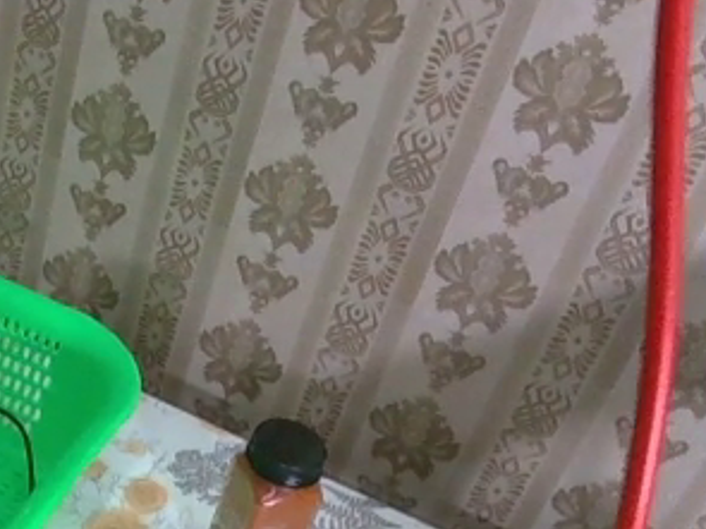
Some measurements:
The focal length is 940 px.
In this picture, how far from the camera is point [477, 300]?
64 cm
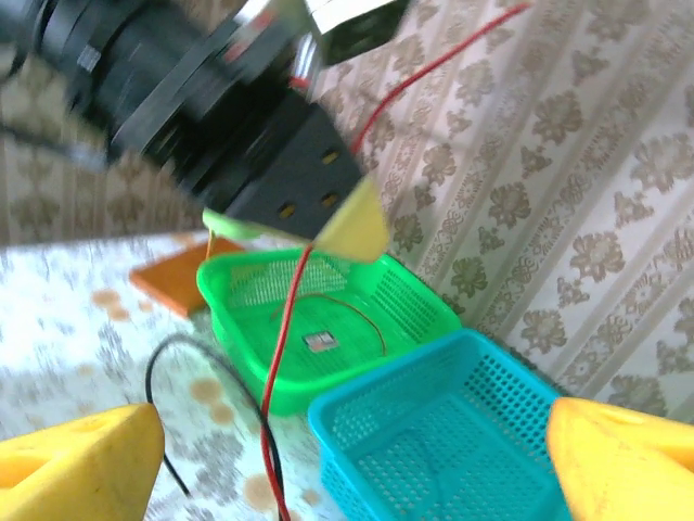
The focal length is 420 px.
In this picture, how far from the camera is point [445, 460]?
56 cm
